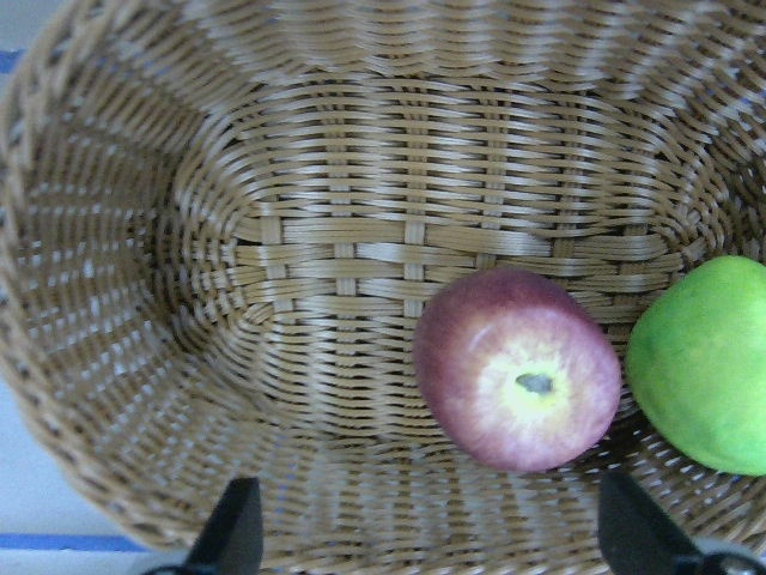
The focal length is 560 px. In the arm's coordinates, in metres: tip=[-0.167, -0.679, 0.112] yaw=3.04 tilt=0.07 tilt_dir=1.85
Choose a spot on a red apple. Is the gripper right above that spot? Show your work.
Red apple: pixel (517, 370)
Going straight down, the gripper lands at: (406, 378)
Error right in the picture: about 0.033 m
Error up in the picture: about 0.025 m
Picture right, in the arm's axes = (cos(yaw), sin(yaw)) = (cos(3.04), sin(3.04)) = (-0.995, 0.101)
Picture up, in the arm's axes = (-sin(yaw), cos(yaw)) = (-0.101, -0.995)
Move = error right * picture right + error up * picture up = 0.033 * (-0.995, 0.101) + 0.025 * (-0.101, -0.995) = (-0.035, -0.022) m
Target = tip + move = (-0.167, -0.679) + (-0.035, -0.022) = (-0.202, -0.701) m
Length of the move = sqrt((-0.035)^2 + (-0.022)^2) = 0.041 m
Lined up (within 0.02 m)? 0.041 >= 0.02, so no
